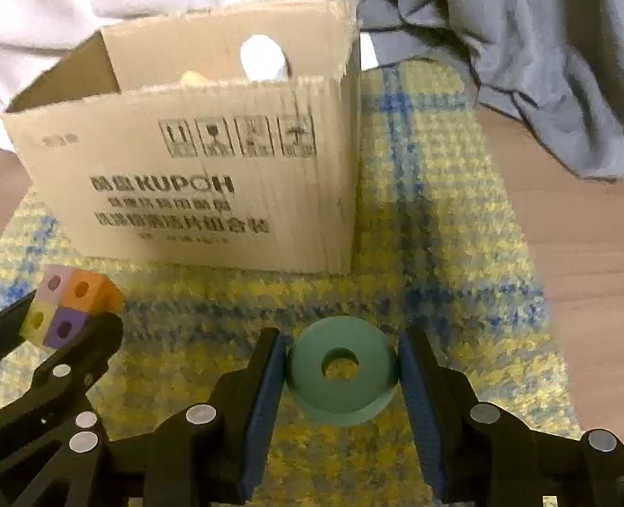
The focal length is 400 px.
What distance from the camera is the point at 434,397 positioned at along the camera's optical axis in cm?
8.3

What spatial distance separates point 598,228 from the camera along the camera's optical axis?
28.7 centimetres

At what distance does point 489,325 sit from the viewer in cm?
24.0

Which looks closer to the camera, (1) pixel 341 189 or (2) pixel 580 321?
(1) pixel 341 189

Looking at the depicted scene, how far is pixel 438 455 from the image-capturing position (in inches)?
2.76

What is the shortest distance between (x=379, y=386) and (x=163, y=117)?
0.161 meters

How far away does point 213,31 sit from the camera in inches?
11.12

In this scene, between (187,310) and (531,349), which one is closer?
(531,349)

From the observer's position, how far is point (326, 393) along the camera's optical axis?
0.114 metres

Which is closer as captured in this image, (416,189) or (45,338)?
(45,338)

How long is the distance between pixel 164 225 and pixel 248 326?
87 millimetres

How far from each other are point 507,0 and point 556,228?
0.267 metres

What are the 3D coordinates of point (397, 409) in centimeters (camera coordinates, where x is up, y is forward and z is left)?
(-8.9, 21.2, -4.7)

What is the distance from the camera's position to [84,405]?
11.3cm

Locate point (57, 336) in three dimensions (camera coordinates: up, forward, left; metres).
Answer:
(-0.036, 0.143, 0.108)

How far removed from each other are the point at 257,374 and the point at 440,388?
44 mm

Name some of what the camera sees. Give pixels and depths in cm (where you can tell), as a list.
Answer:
- box (205, 179): 21.8 cm
- green ring (341, 371)
- cube block (69, 316): 14.7 cm

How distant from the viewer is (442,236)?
0.290m
